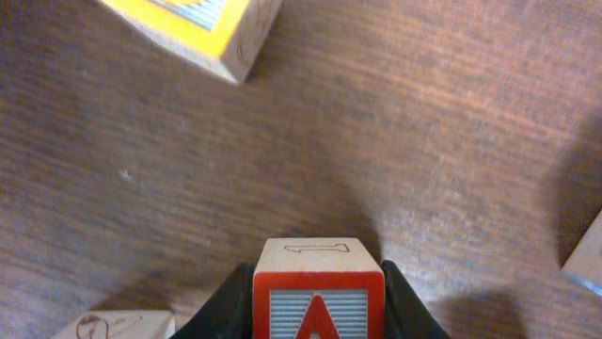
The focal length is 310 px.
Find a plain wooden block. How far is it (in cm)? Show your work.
Position in the image: (103, 324)
Edges: (70, 324), (174, 324)
Size in pixels = 174 − 70 = 104 px
Real size ≈ 3.3 cm
Depth = focal length × real size / size in pixels = 310 × 3.3 / 104 = 9.8 cm
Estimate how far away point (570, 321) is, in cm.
10.7
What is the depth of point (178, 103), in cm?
9.8
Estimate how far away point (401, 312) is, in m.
0.062
